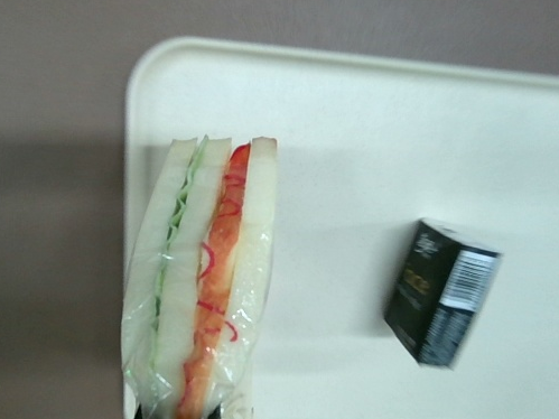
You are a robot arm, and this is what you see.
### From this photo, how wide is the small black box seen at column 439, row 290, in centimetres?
approximately 5.5 centimetres

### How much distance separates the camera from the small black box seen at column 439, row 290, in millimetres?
approximately 239 millimetres

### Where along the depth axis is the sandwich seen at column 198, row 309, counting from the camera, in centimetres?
approximately 13.7 centimetres

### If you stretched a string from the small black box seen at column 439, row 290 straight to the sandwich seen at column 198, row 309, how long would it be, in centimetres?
approximately 16.0 centimetres

